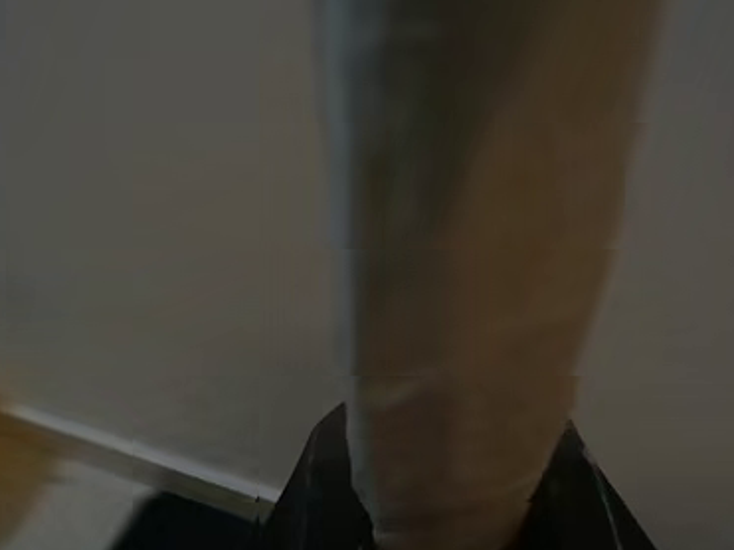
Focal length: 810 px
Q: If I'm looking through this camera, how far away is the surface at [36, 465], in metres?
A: Approx. 0.933 metres.
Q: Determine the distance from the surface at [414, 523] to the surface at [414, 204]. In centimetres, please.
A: Approx. 2.8 centimetres.
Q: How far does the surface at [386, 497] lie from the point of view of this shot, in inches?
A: Approx. 2.7 inches.
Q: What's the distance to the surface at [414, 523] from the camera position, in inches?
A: Approx. 2.7 inches.
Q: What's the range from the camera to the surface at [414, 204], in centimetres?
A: Approx. 6.2 centimetres.
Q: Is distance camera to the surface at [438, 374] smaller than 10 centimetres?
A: Yep.
